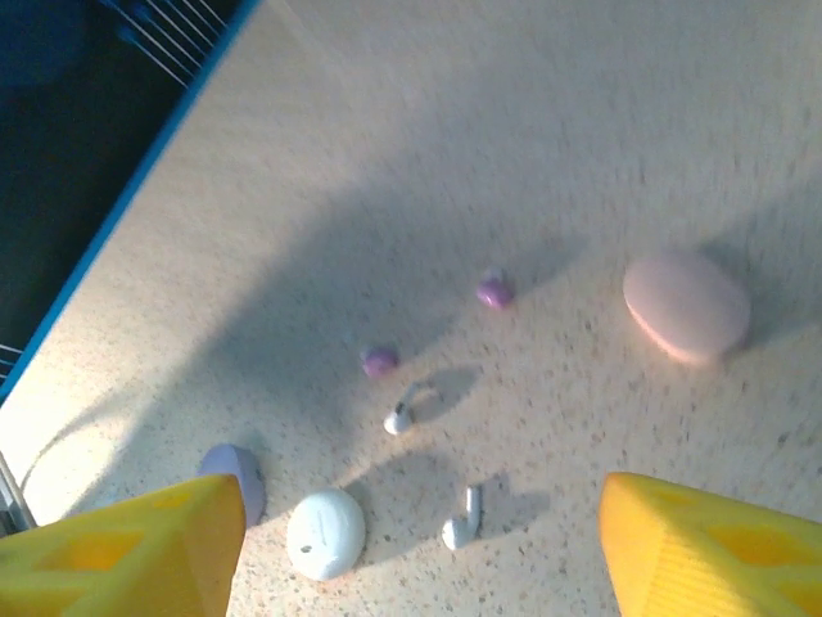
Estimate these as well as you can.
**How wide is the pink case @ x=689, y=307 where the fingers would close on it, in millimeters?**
58 mm

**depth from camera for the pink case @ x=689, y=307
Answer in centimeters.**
22.5 cm

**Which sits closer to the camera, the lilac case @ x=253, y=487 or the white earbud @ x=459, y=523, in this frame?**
The white earbud

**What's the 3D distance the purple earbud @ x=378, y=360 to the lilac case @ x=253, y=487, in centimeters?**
11.9 cm

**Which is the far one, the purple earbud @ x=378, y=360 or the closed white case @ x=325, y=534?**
The purple earbud

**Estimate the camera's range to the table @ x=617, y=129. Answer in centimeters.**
31.2 cm

